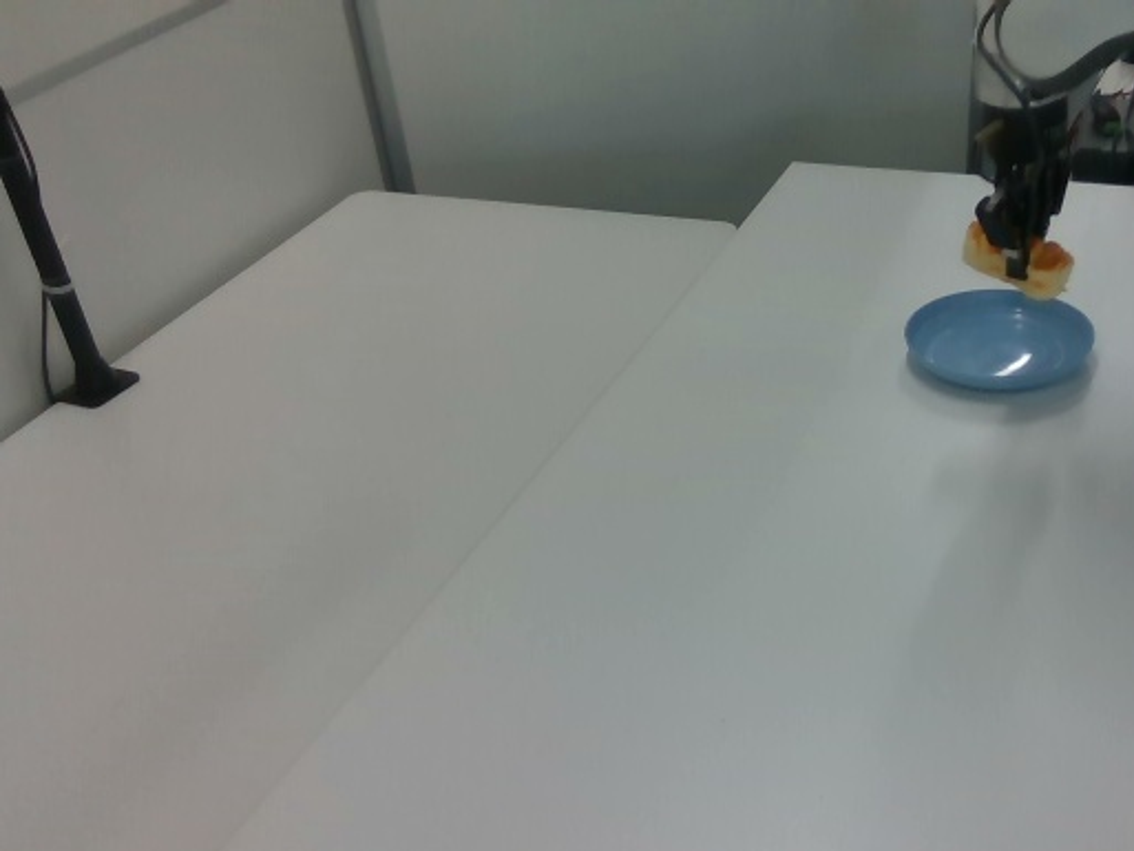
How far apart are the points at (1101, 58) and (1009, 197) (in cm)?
24.5
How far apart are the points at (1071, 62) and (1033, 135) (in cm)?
17.7
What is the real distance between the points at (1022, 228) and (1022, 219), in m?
0.009
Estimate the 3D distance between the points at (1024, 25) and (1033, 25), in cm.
0.8
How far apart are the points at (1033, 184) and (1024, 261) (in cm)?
8.4
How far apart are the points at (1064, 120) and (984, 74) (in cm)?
8.9
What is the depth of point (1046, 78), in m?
1.058
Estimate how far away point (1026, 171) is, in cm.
125.6
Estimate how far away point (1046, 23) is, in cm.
102.9
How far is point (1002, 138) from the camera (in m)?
1.227
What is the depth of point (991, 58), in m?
1.180
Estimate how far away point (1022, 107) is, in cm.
120.6
